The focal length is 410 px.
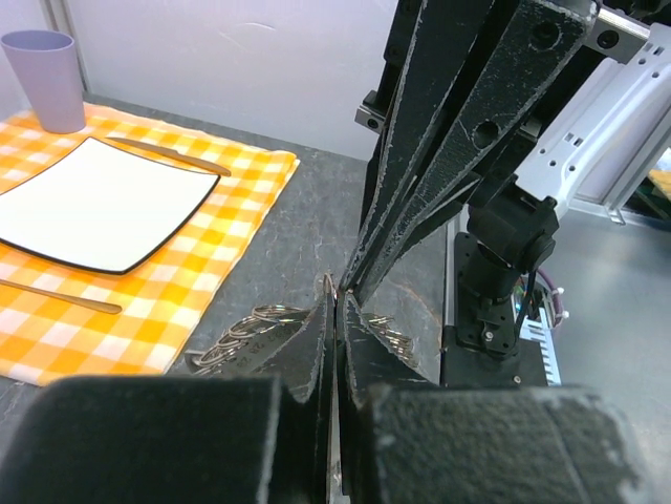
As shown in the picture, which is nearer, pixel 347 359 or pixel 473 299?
pixel 347 359

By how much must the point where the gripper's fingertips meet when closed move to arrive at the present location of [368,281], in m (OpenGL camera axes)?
(0.012, 0.008, -0.010)

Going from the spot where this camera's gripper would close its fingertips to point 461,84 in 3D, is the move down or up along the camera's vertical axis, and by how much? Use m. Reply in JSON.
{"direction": "up", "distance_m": 0.074}

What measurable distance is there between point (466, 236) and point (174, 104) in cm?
58.0

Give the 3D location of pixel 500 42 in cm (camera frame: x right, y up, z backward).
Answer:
(4.7, 6.3, -12.1)

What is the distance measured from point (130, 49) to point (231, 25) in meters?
0.205

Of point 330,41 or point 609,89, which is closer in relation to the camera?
point 609,89

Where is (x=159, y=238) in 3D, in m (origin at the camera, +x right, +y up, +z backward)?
(-0.214, 0.017, -0.482)

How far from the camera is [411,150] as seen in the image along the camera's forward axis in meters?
0.144

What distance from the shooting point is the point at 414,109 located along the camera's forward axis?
13.9 centimetres

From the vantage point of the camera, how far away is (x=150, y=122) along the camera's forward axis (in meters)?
0.693

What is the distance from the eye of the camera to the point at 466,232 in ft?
1.938

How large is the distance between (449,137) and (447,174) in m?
0.013

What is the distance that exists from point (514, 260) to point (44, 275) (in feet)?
1.624

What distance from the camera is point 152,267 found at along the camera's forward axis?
1.523ft

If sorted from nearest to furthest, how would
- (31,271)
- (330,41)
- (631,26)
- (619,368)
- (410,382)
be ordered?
(410,382) → (631,26) → (31,271) → (619,368) → (330,41)

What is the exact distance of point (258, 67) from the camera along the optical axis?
690 mm

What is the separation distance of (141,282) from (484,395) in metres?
0.473

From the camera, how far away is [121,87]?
0.769 m

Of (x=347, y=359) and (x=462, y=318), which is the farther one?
(x=462, y=318)

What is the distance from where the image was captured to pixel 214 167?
0.624m

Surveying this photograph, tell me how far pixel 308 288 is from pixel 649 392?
0.396m

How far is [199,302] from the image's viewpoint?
436mm

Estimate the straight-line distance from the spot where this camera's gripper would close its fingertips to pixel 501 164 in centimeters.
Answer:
9.5

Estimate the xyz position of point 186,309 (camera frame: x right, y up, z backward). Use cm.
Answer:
(-16.2, -5.8, -42.7)

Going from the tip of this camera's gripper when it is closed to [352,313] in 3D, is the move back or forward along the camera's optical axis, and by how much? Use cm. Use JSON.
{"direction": "back", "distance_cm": 2.2}

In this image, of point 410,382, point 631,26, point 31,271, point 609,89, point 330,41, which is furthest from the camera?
point 330,41
